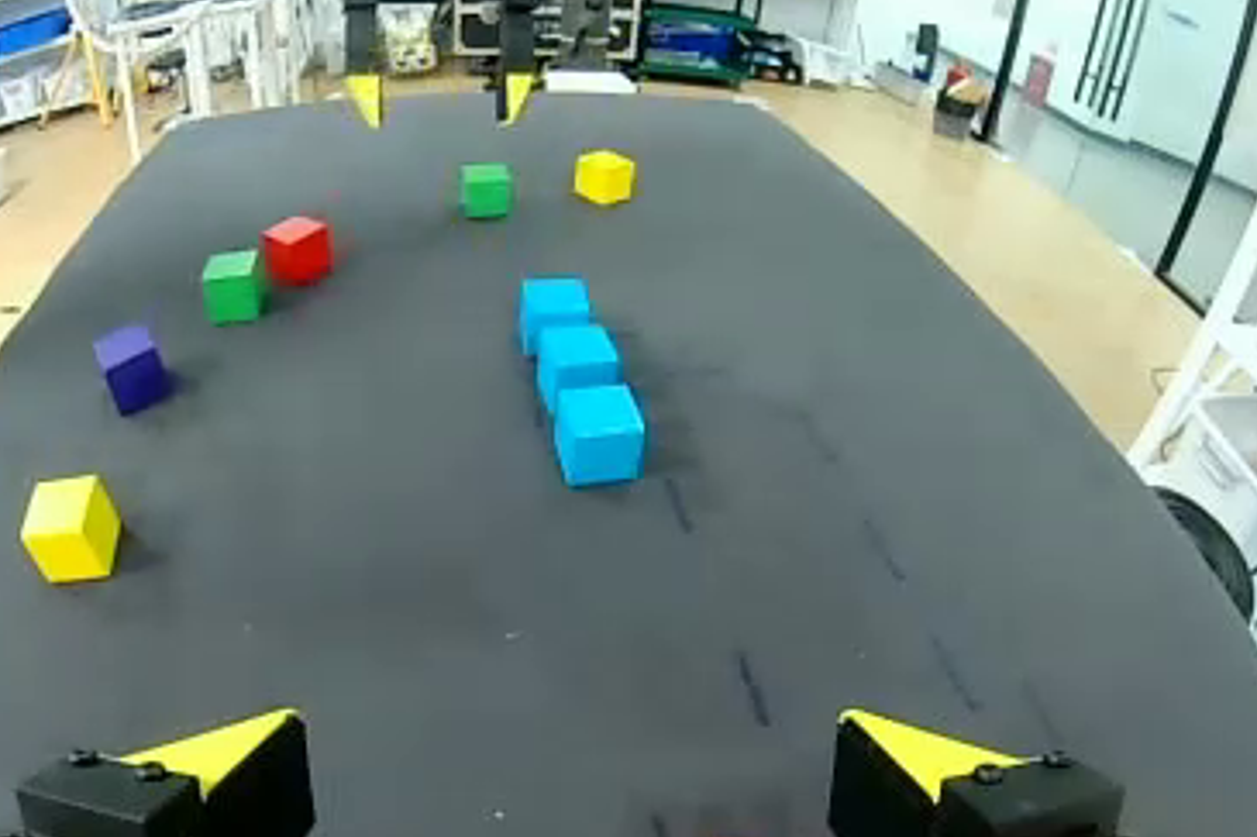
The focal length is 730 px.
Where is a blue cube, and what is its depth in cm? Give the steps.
Pixel: (600, 421)
Edge pixels: (600, 387), (600, 483)
Apparent size = 483 - 387 = 96 px
Physical size ≈ 4.0 cm
Distance = focal length · physical size / apparent size = 730 · 4.0 / 96 = 30.4 cm
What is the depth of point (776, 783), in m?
0.216
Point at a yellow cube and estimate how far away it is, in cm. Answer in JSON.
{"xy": [74, 525], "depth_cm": 22.1}
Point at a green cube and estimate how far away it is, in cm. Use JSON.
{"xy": [235, 284], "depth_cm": 35.8}
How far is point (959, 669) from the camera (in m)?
0.252
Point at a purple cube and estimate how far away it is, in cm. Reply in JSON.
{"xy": [136, 370], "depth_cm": 30.1}
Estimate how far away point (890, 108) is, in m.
3.861
